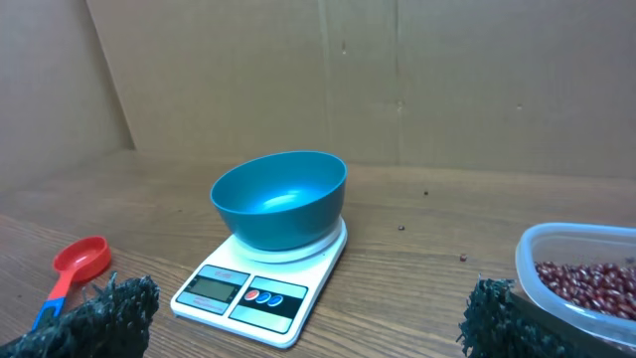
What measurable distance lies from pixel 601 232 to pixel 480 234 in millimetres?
140

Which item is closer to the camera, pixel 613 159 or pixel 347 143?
pixel 613 159

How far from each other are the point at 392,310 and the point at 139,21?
0.843 metres

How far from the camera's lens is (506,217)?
438 mm

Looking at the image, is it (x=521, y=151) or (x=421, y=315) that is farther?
(x=521, y=151)

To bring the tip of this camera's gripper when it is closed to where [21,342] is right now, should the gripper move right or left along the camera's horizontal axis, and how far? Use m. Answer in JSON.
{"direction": "left", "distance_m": 0.051}

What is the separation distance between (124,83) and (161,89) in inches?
5.65

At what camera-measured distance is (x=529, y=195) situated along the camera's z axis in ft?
1.575

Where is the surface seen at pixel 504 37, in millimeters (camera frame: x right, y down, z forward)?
(284, -211, 481)

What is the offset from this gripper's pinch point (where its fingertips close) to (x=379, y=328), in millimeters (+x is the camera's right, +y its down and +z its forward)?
(61, 109, 210)

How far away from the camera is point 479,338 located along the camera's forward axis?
0.090m

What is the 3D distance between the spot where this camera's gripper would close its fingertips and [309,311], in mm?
246

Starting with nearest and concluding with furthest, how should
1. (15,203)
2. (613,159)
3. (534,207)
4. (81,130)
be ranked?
(534,207) → (613,159) → (15,203) → (81,130)

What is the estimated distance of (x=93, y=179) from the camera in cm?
80.9

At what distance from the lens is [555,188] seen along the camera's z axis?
1.601ft

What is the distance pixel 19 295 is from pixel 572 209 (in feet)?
2.458

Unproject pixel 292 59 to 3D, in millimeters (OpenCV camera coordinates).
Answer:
(-45, -235, 642)

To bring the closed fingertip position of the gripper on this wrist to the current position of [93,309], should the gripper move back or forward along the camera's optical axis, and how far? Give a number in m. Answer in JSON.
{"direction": "back", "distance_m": 0.027}

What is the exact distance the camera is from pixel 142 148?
0.980 metres

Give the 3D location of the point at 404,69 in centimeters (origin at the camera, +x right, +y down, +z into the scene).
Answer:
(15.6, -18.9, 56.2)

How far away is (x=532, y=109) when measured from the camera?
0.505 m

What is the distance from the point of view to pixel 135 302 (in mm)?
81

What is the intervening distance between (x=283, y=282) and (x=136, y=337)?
273 mm

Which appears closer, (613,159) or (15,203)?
(613,159)

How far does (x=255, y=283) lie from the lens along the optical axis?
13.88 inches

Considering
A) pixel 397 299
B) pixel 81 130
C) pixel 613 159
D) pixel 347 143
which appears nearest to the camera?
pixel 397 299

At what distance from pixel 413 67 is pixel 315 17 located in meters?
0.201
